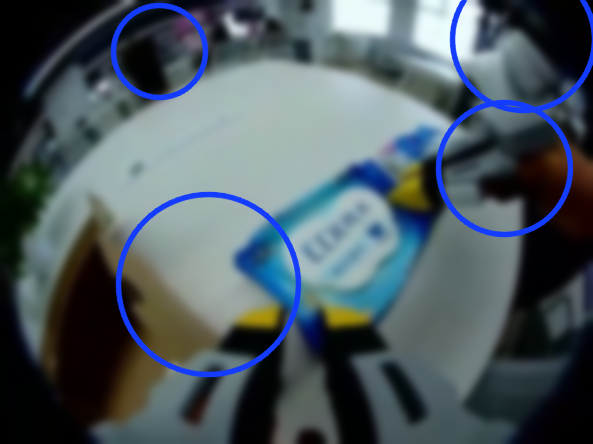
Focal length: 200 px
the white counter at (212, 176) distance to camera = 24.6 cm
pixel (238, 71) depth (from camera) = 60.1 cm
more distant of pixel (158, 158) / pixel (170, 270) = Pixel (158, 158)
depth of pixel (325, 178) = 23.8 cm
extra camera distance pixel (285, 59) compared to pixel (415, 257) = 214.6 cm
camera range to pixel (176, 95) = 52.7 cm
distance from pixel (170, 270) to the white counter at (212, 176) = 13.9 cm
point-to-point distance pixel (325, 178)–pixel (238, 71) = 73.2 cm
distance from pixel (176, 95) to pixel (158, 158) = 49.4 cm
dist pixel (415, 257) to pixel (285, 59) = 336.0 cm
